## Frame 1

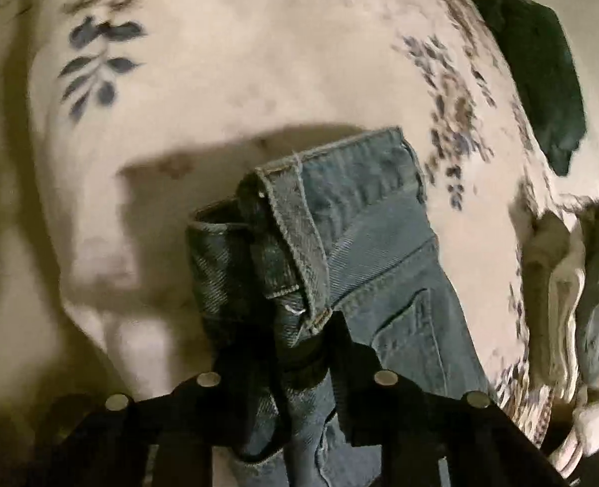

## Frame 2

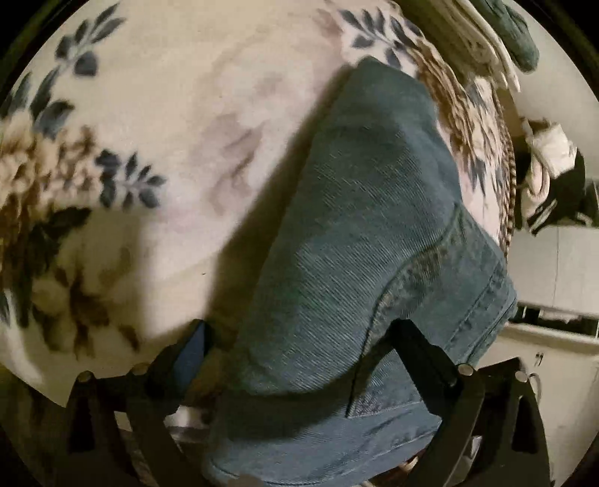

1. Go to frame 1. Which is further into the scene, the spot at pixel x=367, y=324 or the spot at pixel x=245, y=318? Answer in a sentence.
The spot at pixel x=367, y=324 is the farther one.
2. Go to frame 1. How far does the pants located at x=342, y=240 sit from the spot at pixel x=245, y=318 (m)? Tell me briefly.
Estimated: 0.046 metres.
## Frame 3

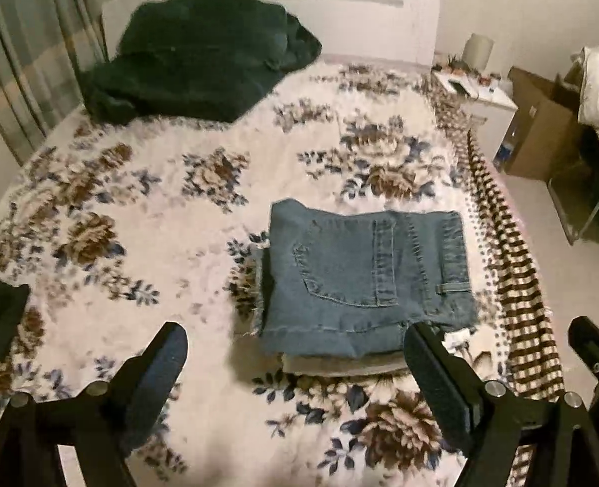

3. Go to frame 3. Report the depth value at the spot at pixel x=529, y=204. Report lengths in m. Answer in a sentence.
Its depth is about 1.610 metres.
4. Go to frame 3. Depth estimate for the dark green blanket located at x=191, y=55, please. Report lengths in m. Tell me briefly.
About 1.075 metres from the camera.
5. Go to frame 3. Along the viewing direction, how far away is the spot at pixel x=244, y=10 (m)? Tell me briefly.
Close to 1.144 metres.
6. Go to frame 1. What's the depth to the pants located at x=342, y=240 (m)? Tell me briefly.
Close to 0.113 metres.
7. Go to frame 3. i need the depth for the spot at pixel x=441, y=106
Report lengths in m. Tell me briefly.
Looks like 1.196 metres.
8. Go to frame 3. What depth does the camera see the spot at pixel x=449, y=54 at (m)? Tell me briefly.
Maybe 1.543 metres.
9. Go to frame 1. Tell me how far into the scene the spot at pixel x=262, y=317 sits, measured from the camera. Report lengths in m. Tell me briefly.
0.093 metres.
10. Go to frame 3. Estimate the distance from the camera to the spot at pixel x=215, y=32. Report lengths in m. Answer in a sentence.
I'd say 1.102 metres.
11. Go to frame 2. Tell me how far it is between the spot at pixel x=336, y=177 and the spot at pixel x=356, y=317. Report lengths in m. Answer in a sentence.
I'd say 0.049 metres.
